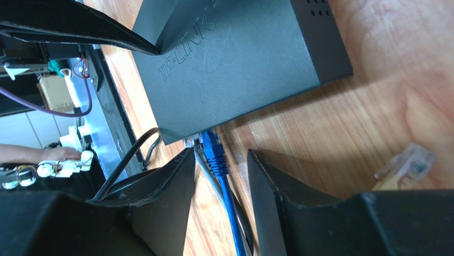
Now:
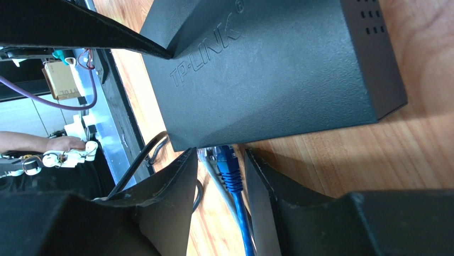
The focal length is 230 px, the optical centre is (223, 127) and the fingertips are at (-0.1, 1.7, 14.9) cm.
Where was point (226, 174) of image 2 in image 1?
[212, 159]
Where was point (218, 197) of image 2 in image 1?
[209, 189]
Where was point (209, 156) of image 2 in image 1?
[196, 145]
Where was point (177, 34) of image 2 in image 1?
[163, 31]
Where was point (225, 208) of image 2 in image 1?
[215, 198]
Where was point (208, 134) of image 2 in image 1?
[192, 122]
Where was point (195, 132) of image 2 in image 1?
[182, 121]
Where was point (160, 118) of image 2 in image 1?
[151, 116]
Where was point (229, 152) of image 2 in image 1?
[214, 139]
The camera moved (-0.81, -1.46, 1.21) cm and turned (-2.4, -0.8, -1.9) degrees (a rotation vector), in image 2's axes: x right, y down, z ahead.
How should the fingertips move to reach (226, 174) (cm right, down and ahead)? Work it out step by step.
Same point in image 1: (212, 159)
Lens distortion: small
With the camera's turn undone = (212, 159) rotated by (2.4, 0.8, 1.9) degrees = (214, 149)
Parallax in y = 149 - 174 = -25 px
Pixels from centre = 149 - 127 = 22 px
Depth = (focal length * move down - pixels from centre * move ahead) / parallax = (230 * (-1.46) - 22 * 1.21) / (-25) = (-335.8 - 26.62) / (-25) = -362.42 / (-25) = 14.5 cm
Right of the camera = (x - centre x) * depth / focal length = (226 - 223) * 14.5 / 230 = 0.2 cm
Down from the camera = (y - centre y) * depth / focal length = (174 - 127) * 14.5 / 230 = 3.0 cm
Offset = (right, down, depth) - fingertips = (0.2, 3.0, 14.5) - (-0.1, 1.7, 14.9) = (0.3, 1.3, -0.4) cm
If I closed now, would that point be between the fingertips? yes
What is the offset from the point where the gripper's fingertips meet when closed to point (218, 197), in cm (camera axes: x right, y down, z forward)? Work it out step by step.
Same point in image 1: (209, 189)
Lens distortion: small
With the camera's turn undone = (209, 189) rotated by (2.4, 0.8, 1.9) degrees = (210, 178)
Parallax in y = 178 - 197 = -19 px
Pixels from centre = 178 - 127 = 51 px
Depth = (focal length * move down - pixels from centre * move ahead) / parallax = (230 * (-1.46) - 51 * 1.21) / (-19) = (-335.8 - 61.71) / (-19) = -397.51 / (-19) = 20.9 cm
Right of the camera = (x - centre x) * depth / focal length = (218 - 223) * 20.9 / 230 = -0.5 cm
Down from the camera = (y - centre y) * depth / focal length = (197 - 127) * 20.9 / 230 = 6.4 cm
Offset = (right, down, depth) - fingertips = (-0.5, 6.4, 20.9) - (-0.1, 1.7, 14.9) = (-0.4, 4.7, 6.0) cm
If I closed now, would that point be between the fingertips? no
